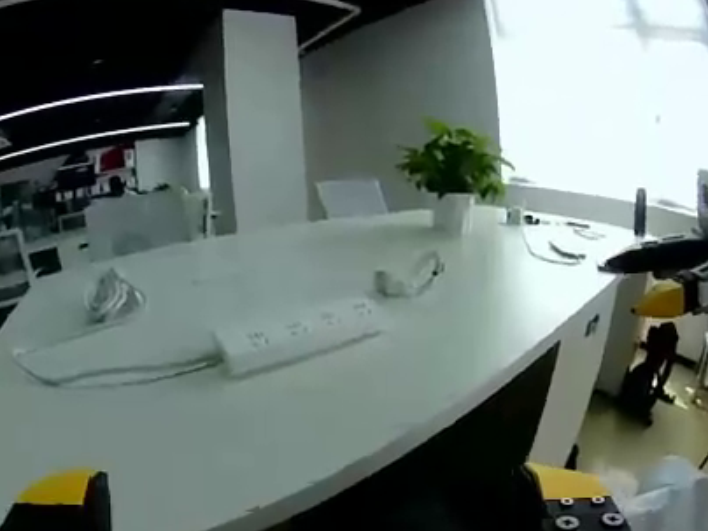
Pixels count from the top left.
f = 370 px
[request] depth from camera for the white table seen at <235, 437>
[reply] I'd say 26.8 centimeters.
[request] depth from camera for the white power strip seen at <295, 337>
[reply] I'd say 40.3 centimeters.
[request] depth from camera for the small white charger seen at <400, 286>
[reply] I'd say 59.2 centimeters.
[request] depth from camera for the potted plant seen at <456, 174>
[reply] I'd say 107.1 centimeters.
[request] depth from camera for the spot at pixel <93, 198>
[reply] I'd say 347.3 centimeters.
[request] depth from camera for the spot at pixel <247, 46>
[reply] I'd say 235.3 centimeters.
